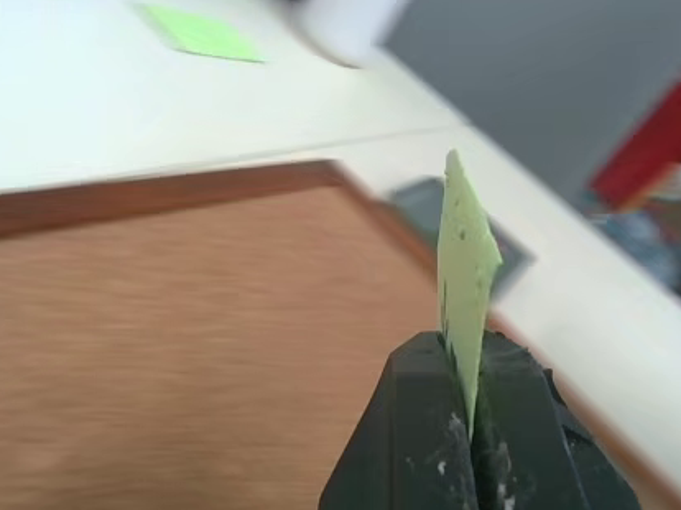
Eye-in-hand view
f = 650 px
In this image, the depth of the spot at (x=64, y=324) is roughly 19.3cm.
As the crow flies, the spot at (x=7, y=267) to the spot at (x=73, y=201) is 4.2cm.
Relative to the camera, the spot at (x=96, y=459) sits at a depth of 16.5cm.
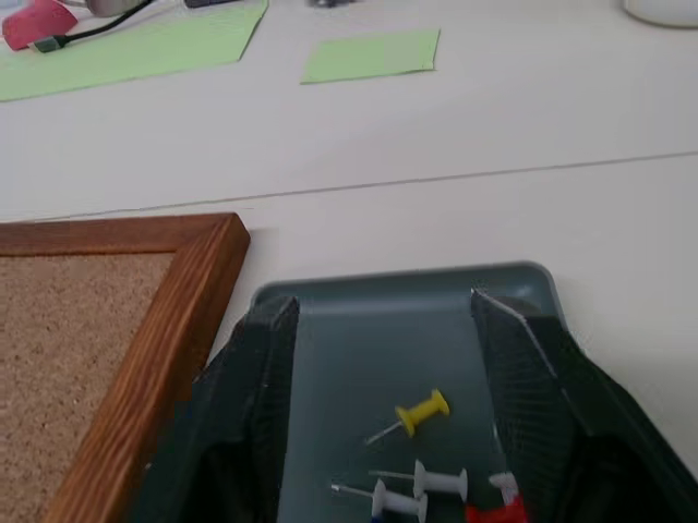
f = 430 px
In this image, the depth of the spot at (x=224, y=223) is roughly 17.2cm.
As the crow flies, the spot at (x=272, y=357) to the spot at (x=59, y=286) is 14.6cm.
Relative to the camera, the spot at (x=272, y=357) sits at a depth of 6.9cm.
